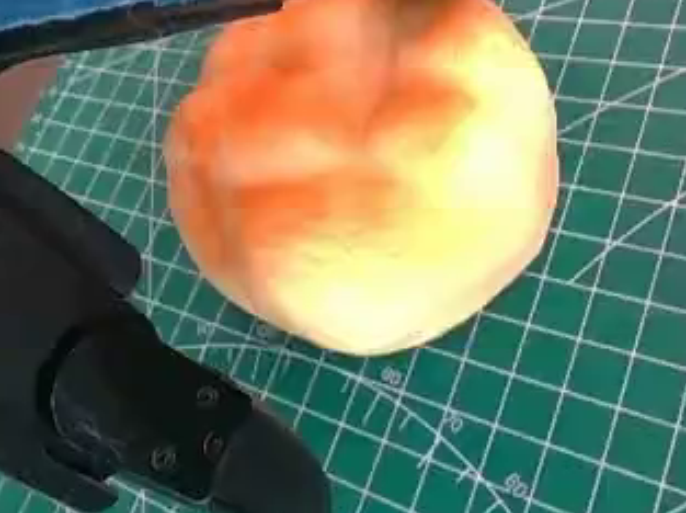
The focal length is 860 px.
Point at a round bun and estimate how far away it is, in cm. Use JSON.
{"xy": [362, 161], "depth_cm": 14.3}
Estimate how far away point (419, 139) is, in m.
0.14
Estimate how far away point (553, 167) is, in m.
0.16
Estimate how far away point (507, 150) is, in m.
0.14
